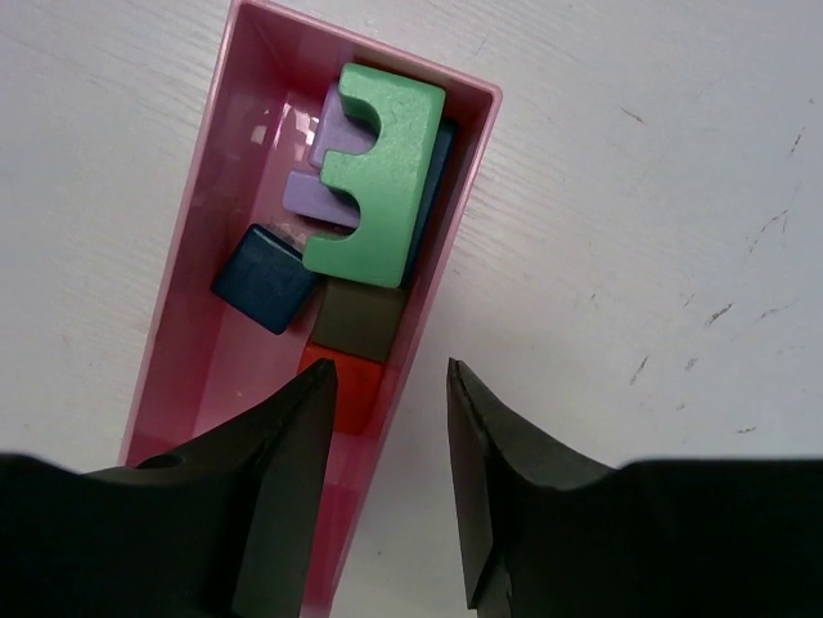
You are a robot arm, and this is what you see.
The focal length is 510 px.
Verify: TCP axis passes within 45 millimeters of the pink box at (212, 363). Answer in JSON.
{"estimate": false}
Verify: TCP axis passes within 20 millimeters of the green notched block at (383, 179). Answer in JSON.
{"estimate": false}
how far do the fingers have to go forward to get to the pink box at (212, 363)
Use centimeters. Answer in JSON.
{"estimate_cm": 4}
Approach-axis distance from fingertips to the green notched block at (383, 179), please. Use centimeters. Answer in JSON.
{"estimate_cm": 4}
